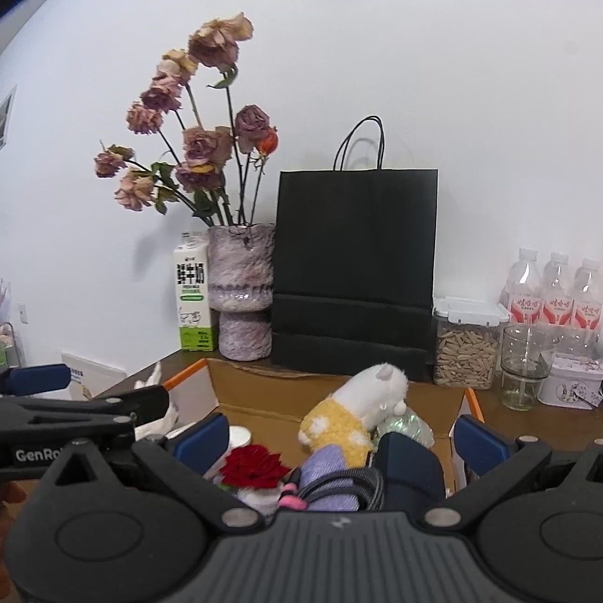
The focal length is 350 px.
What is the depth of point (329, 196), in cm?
48.9
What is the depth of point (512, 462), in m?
0.07
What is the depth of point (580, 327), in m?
0.48
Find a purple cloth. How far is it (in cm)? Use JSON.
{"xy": [327, 459], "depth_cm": 27.2}
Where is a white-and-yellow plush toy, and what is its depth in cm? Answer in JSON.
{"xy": [343, 420], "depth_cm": 31.5}
